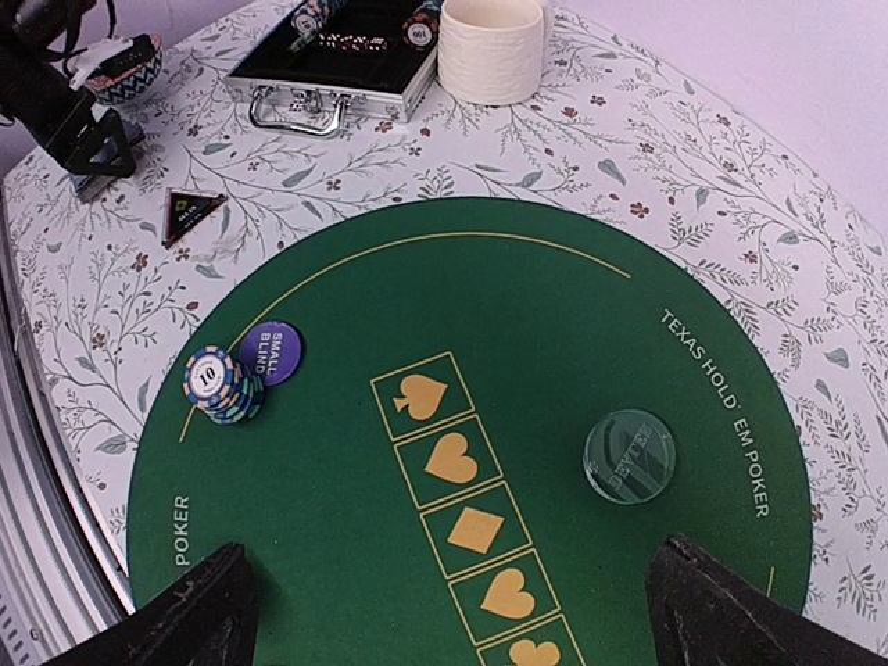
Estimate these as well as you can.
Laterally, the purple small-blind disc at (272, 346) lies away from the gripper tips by 5 inches left.
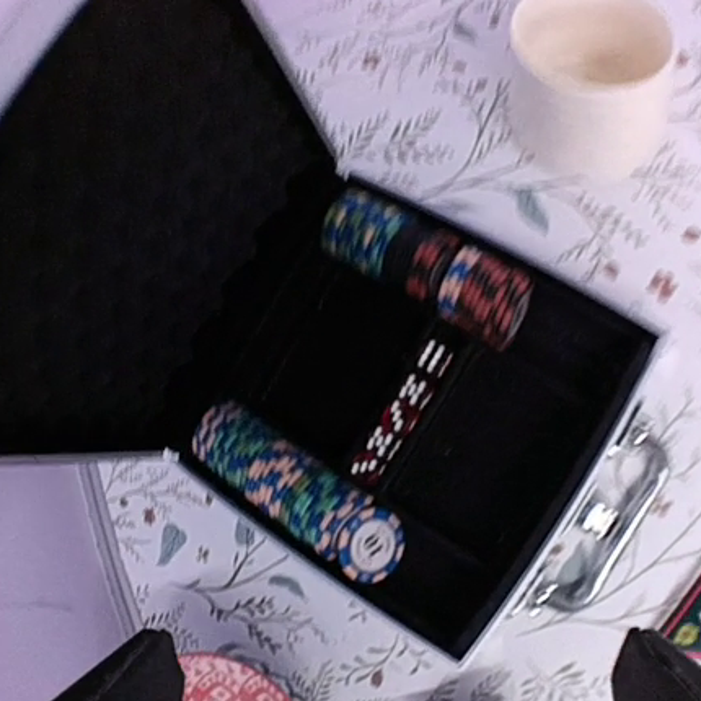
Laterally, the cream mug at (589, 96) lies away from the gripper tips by 4 inches right.
